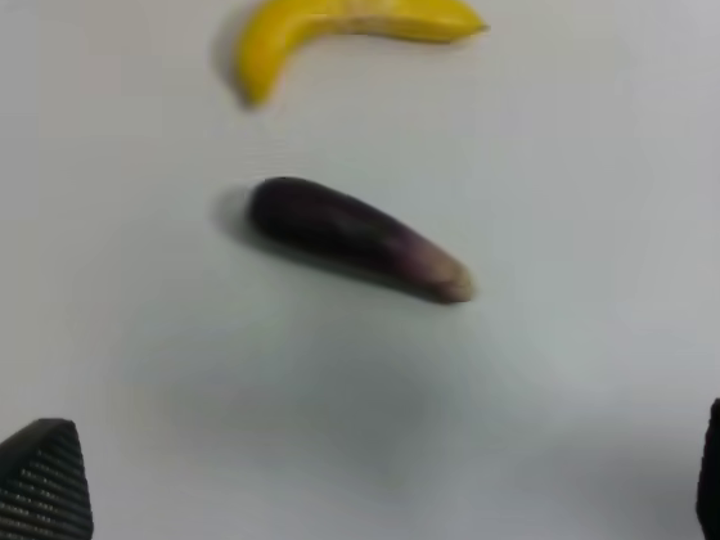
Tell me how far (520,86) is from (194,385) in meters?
0.324

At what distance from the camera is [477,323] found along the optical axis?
1.739ft

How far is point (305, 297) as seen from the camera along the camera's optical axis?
498 mm

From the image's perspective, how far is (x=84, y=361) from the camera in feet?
1.478

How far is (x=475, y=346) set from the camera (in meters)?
0.525

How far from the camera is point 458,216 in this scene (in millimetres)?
546

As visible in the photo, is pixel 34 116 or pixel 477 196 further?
pixel 477 196

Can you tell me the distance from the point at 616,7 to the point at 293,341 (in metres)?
0.387

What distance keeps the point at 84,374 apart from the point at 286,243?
0.138 m

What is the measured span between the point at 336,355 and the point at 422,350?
5.9 cm

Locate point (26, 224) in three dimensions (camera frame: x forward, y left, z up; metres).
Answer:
(0.459, 0.192, 0.026)

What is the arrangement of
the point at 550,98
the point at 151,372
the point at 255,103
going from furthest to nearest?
1. the point at 550,98
2. the point at 255,103
3. the point at 151,372

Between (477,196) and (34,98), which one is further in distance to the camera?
(477,196)

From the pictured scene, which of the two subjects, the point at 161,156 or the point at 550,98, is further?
the point at 550,98

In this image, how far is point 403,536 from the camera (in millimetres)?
479

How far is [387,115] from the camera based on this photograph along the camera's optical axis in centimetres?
54.9

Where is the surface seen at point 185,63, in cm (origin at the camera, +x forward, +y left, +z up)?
(51.2, 11.2, 13.3)

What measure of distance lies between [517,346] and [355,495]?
151 mm

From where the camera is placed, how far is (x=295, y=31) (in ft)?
1.698

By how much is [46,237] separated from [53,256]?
0.012 m

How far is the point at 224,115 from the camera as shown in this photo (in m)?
0.511

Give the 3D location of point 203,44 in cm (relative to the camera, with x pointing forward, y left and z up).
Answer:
(51.9, 10.2, 14.7)

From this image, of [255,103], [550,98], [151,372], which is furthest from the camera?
[550,98]
